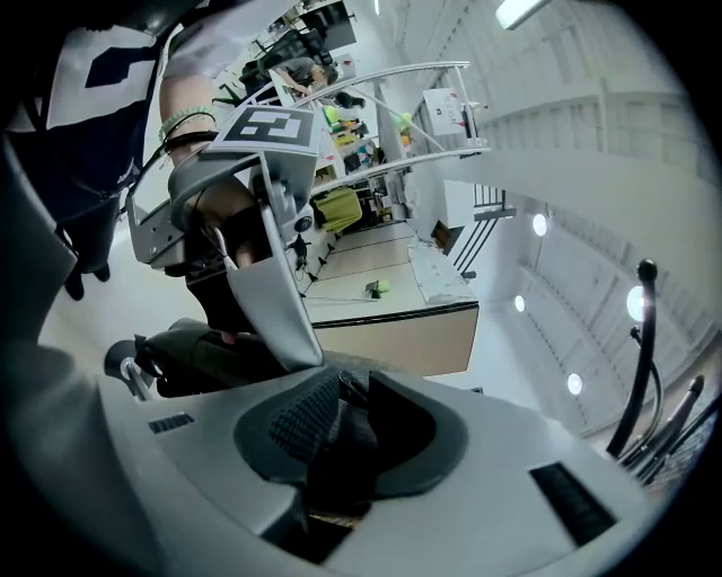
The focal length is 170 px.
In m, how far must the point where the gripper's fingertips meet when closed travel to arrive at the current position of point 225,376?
0.102

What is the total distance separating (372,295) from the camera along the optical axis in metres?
1.607

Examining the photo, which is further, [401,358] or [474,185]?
[474,185]

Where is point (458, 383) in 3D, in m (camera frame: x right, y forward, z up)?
(2.762, 3.848, -2.647)

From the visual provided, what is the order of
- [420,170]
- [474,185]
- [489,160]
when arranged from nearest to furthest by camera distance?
[489,160] < [474,185] < [420,170]

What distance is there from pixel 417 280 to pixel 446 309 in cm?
48.5

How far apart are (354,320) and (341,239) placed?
2.849 meters

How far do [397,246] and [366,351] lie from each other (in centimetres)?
170.0

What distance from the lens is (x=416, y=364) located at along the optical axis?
1486 millimetres

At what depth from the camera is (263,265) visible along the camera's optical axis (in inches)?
3.88

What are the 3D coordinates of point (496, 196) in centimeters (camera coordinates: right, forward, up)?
(306.6, 283.3, 198.5)

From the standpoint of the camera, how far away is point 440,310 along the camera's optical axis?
46.37 inches

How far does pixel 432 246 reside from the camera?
85.67 inches

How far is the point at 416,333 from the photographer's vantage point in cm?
129.2

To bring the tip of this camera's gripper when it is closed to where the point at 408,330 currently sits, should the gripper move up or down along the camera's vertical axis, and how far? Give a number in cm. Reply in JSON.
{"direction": "down", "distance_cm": 29.7}

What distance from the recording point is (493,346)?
4074mm

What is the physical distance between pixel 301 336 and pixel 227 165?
127 millimetres

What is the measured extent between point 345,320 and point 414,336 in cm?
59.0

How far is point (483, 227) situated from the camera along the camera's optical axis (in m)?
3.326

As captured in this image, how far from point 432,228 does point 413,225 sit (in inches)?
38.40

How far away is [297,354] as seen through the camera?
0.108 metres

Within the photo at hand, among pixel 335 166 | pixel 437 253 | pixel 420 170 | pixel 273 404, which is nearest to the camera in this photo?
pixel 273 404

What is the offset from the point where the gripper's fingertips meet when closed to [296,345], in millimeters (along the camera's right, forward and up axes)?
(-34, 1, 13)

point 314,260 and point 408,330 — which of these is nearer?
point 408,330

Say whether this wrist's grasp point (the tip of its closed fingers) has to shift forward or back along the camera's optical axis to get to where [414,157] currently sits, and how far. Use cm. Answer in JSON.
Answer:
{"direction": "forward", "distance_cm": 75.6}

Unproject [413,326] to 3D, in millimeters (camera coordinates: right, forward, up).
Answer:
(438, 1266, -308)

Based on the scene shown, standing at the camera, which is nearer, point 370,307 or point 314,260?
point 370,307
